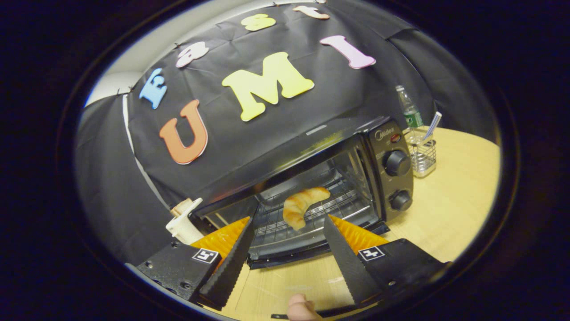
Prompt: The point at 211,208 or the point at 317,58, farther from camera?
Response: The point at 317,58.

Prompt: Range to the point at 273,108 in millimetres?
Response: ~557 mm.

Prompt: I want to know how far the point at 185,228 is from the camera. In millimetres, please.
Response: ~336 mm.

Prompt: How far away does the point at 257,97 sit from the point where this was shot in millimetres?
Response: ~549 mm.

Prompt: Say whether the point at 233,79 sits closer to the lens than the point at 272,182 does.
Response: No.

